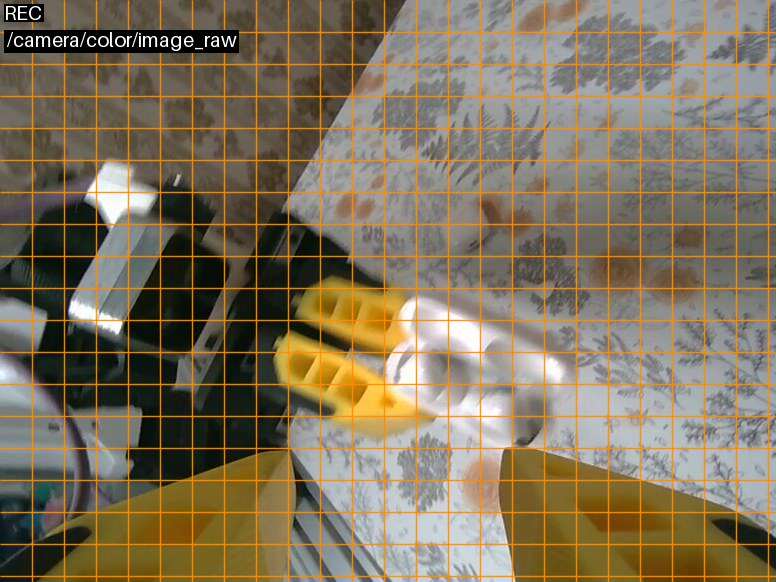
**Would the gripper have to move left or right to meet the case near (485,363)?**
Right

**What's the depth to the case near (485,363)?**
About 0.155 m

